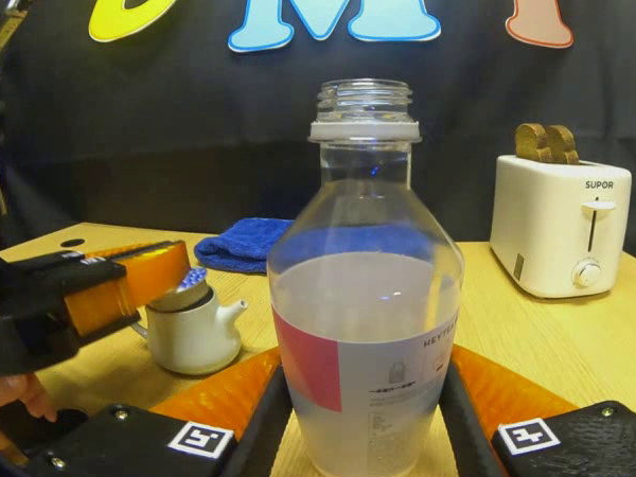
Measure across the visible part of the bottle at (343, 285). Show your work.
Physical span ≈ 5.4 cm
Endpoints: (270, 295), (463, 270)
Apparent span = sqrt((463 - 270)^2 + (295 - 270)^2) = 195 px
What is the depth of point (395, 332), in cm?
7.9
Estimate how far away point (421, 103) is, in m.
0.49
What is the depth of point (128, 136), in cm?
53.2
